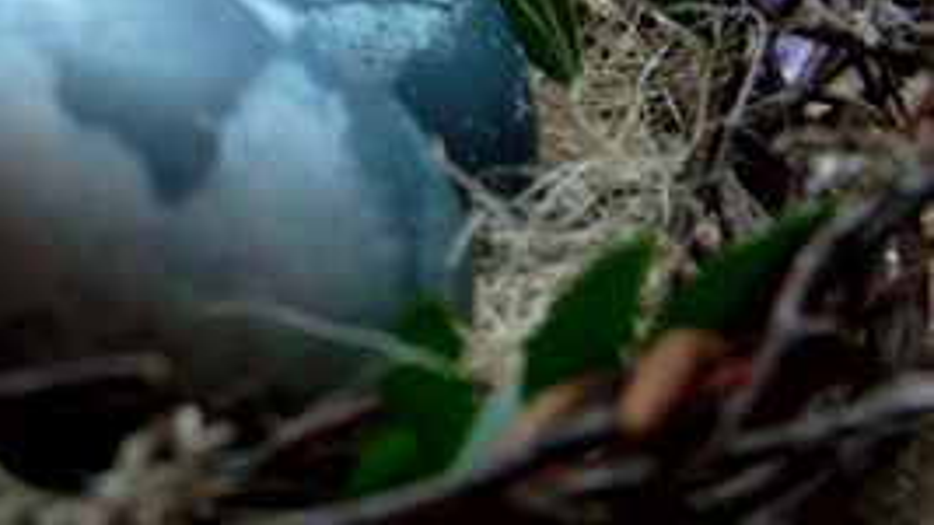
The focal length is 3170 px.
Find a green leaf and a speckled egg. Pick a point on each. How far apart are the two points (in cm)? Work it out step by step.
Green leaf: pixel (418, 407), depth ≈ 25.3 cm
Speckled egg: pixel (138, 183), depth ≈ 25.2 cm
Difference across the image ≈ 2.9 cm
Depth difference = 25.3 − 25.2 = 0.1 cm
Total distance = √(difference across the image² + depth difference²) = √(2.9² + 0.1²) = 2.9 cm
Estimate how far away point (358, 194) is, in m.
0.261
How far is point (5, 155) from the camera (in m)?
0.251
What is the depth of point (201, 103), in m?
0.257
